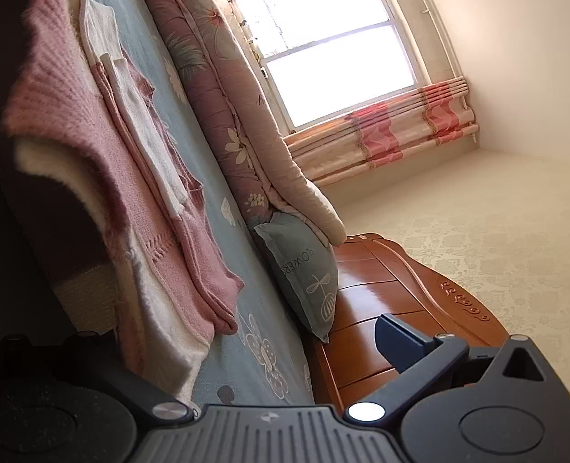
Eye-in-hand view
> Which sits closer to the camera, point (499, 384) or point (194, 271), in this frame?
point (499, 384)
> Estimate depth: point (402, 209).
227.2 cm
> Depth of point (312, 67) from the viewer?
254.9 cm
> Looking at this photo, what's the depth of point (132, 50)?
49.4 cm
